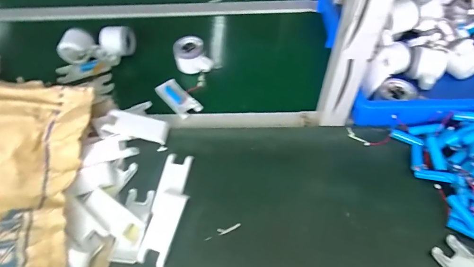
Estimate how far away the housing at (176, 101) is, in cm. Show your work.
Endpoints: (166, 81), (198, 112)
Real size ≈ 8.3 cm
Apparent size = √((198 − 166)² + (112 − 81)²) = 45 px
Focal length ≈ 320 px
Depth = focal length × real size / apparent size = 320 × 8.3 / 45 = 59.0 cm
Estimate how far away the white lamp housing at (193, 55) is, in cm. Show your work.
Endpoints: (175, 61), (213, 61)
Real size ≈ 7.4 cm
Apparent size = 213 − 175 = 38 px
Depth = focal length × real size / apparent size = 320 × 7.4 / 38 = 62.3 cm
